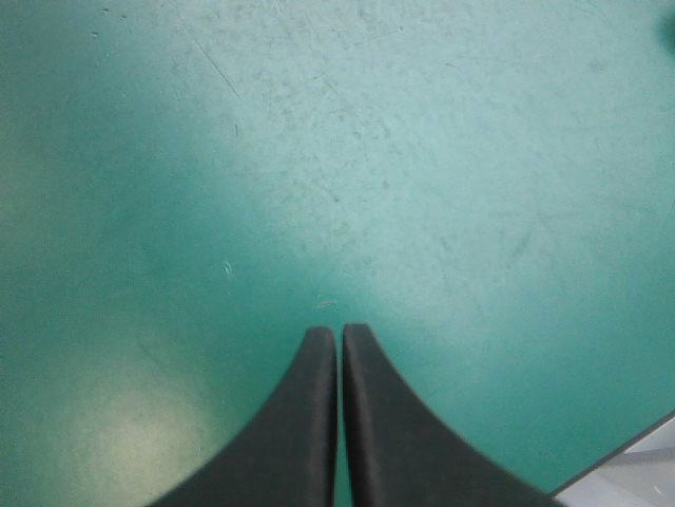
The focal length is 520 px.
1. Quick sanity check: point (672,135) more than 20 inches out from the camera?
no
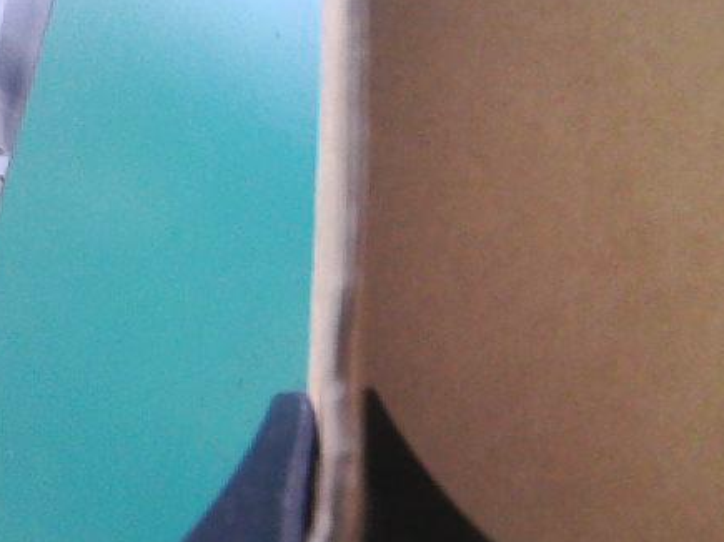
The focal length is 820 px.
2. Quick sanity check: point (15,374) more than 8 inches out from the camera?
yes
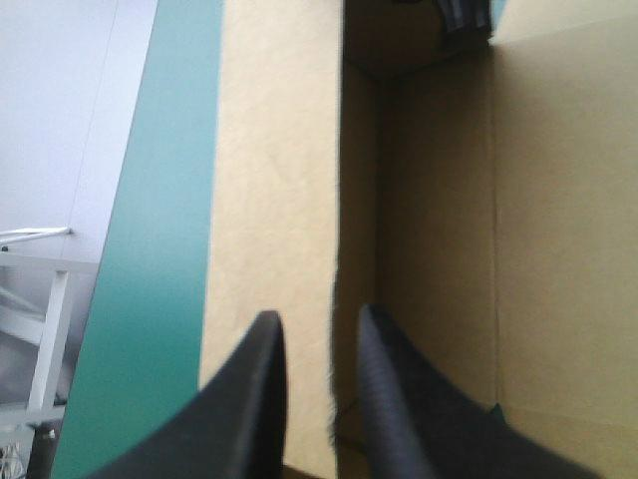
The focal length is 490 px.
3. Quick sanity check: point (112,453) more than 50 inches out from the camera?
no
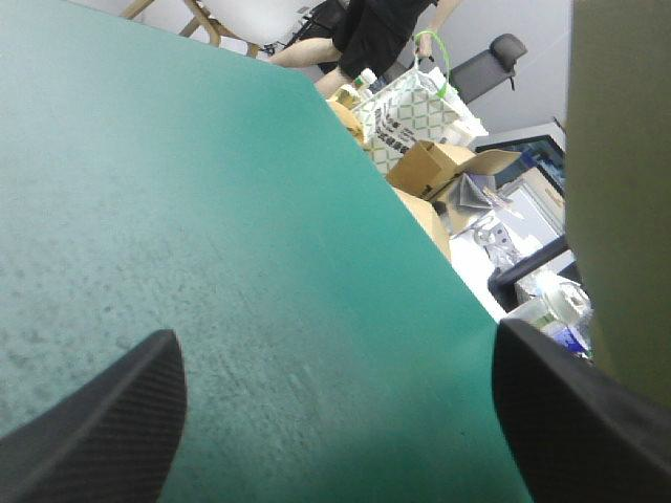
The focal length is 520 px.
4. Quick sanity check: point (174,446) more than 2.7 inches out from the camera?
yes
